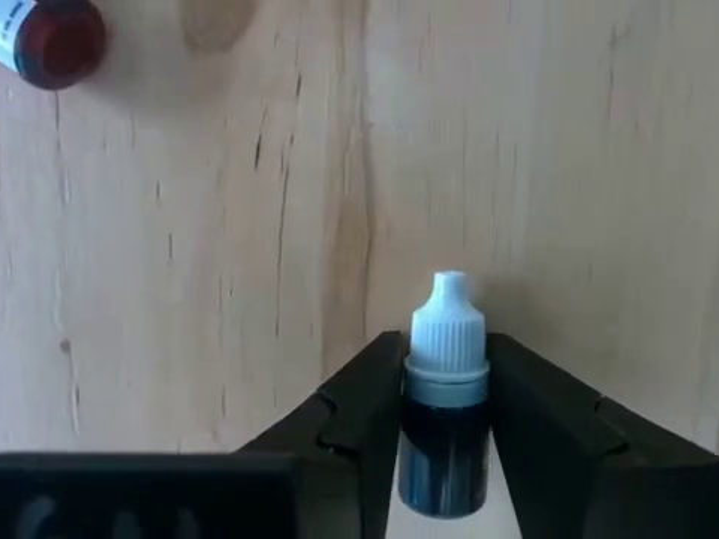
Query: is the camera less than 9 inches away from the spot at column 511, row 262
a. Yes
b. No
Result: a
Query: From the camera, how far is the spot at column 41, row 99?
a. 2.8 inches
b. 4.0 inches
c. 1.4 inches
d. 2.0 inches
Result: b
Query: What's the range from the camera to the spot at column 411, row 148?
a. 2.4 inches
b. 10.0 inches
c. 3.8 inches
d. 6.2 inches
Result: c
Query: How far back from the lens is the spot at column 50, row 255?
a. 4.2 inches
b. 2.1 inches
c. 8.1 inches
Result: a
